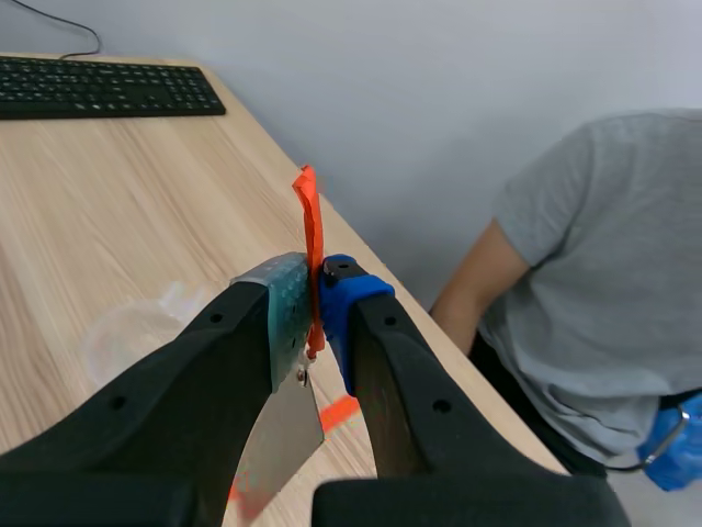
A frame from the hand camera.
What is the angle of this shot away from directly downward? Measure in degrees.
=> approx. 48 deg
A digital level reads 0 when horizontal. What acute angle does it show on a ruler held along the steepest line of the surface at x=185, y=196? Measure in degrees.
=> approx. 0 deg
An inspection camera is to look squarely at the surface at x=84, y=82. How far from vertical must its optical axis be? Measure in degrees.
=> approx. 5 deg
